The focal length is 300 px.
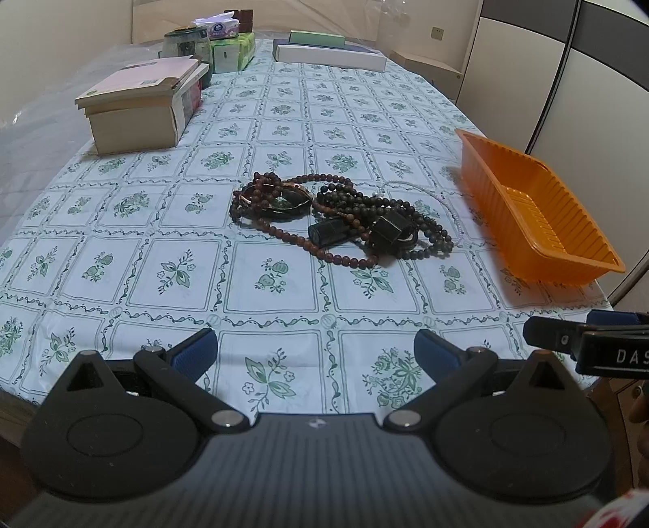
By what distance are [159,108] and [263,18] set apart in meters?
1.59

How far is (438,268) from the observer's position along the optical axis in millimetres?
287

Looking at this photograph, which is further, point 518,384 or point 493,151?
point 493,151

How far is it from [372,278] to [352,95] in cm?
54.2

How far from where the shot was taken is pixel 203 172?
0.36 meters

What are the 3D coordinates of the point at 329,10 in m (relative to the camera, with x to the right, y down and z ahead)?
(0.085, -1.485, 1.368)

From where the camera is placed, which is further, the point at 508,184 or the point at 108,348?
the point at 508,184

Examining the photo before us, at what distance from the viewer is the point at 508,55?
1.19 metres

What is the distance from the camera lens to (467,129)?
59.9 centimetres

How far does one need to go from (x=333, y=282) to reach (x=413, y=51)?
209.0 cm

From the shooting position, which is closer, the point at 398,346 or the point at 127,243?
the point at 398,346

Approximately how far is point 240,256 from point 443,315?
0.19 m

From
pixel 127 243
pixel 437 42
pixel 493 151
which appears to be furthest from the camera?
pixel 437 42

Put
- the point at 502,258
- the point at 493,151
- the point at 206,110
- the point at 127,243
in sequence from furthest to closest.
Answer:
the point at 206,110, the point at 493,151, the point at 502,258, the point at 127,243

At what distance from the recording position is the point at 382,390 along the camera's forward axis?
192 millimetres

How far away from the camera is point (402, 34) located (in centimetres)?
154.8

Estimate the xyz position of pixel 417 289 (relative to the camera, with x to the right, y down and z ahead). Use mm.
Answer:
(92, 29, 264)

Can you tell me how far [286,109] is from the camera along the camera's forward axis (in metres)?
0.53

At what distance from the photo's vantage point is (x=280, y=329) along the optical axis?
218 mm

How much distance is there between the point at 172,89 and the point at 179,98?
2.38 inches

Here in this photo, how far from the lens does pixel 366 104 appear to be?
1.973 ft

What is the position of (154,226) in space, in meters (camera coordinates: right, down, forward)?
(-0.169, -0.032, 0.283)

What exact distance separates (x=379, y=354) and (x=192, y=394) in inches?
6.57
